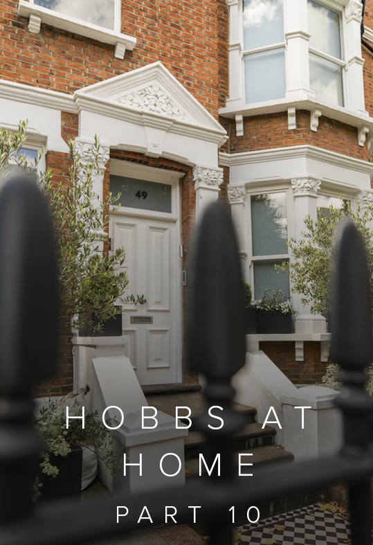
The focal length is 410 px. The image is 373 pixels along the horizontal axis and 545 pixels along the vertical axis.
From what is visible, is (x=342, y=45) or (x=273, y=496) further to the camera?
(x=342, y=45)

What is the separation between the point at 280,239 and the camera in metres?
7.13

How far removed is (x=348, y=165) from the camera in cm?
758

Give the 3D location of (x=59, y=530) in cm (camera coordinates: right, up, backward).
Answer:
(-15, -30, -48)

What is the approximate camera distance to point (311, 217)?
686 centimetres

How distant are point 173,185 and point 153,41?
6.95ft

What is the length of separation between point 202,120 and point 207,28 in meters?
1.73

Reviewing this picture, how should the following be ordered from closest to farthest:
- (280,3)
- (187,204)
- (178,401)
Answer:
(178,401) → (187,204) → (280,3)

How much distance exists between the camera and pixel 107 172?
5.46 metres

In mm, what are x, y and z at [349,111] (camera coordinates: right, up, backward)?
(2951, 2900, -7400)

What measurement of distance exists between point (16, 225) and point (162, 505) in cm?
40

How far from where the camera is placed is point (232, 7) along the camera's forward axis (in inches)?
294

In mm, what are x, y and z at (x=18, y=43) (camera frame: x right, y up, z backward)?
(-2080, 2825, -5086)

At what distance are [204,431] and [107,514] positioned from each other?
0.18 m

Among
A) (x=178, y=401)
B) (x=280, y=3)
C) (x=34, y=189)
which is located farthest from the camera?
(x=280, y=3)

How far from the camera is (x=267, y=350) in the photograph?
677 cm

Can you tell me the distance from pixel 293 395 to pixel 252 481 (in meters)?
4.39

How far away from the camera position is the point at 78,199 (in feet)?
13.2

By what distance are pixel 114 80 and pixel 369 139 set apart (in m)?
5.23

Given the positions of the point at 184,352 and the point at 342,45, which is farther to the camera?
the point at 342,45

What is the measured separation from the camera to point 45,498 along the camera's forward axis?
3.16 metres

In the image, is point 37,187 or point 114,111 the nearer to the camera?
point 37,187

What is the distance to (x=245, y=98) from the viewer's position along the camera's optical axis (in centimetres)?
739
